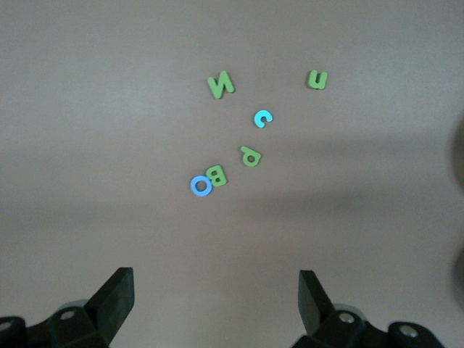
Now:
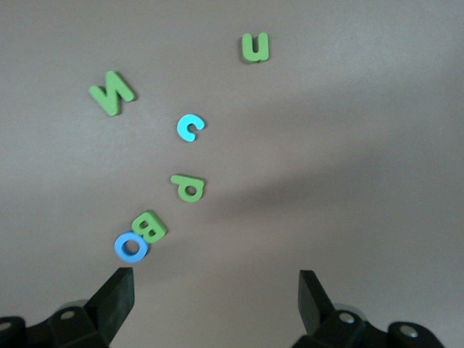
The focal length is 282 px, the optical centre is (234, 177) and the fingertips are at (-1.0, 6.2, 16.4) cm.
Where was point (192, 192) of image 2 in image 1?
[251, 160]
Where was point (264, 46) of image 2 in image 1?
[323, 80]
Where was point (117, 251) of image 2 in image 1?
[191, 186]
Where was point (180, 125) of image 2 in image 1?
[256, 115]
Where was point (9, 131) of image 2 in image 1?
[148, 92]
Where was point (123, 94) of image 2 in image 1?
[227, 87]
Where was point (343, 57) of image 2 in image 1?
[370, 100]
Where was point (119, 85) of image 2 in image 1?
[226, 81]
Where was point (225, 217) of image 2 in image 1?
[267, 182]
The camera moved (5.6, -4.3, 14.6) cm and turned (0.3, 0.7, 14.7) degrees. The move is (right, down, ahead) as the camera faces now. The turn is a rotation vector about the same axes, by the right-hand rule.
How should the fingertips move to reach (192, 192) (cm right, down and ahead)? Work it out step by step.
Same point in image 1: (251, 160)
Lens distortion: small
With the camera's turn undone = (251, 160) rotated by (-0.3, -0.7, -14.7) degrees = (243, 158)
Disparity in x = 243 - 192 = 51 px
Pixels from centre = 243 - 234 = 9 px
Depth = (focal length × move right - pixels from centre × move ahead) / disparity = (282 × 5.6 - 9 × 14.6) / 51 = (1579.2 - 131.4) / 51 = 1447.8 / 51 = 28.4 cm
Right of the camera = (x - centre x) × depth / focal length = (192 - 234) × 28.4 / 282 = -4.2 cm
Down from the camera = (y - centre y) × depth / focal length = (192 - 177) × 28.4 / 282 = 1.5 cm
Offset = (right, down, depth) - fingertips = (-4.2, 1.5, 28.4) - (-1.0, 6.2, 16.4) = (-3.2, -4.7, 12.0) cm
Is that point where the fingertips would close? no
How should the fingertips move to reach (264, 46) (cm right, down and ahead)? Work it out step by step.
Same point in image 1: (323, 80)
Lens distortion: small
With the camera's turn undone = (323, 80) rotated by (-0.3, -0.7, -14.7) degrees = (292, 63)
Disparity in x = 292 - 264 = 28 px
Pixels from centre = 292 - 234 = 58 px
Depth = (focal length × move right - pixels from centre × move ahead) / disparity = (282 × 5.6 - 58 × 14.6) / 28 = (1579.2 - 846.8) / 28 = 732.4 / 28 = 26.2 cm
Right of the camera ≈ 2.9 cm
Down from the camera ≈ -12.3 cm
Offset = (right, down, depth) - fingertips = (2.9, -12.3, 26.2) - (-1.0, 6.2, 16.4) = (3.9, -18.5, 9.8) cm
Is that point where the fingertips would close? no
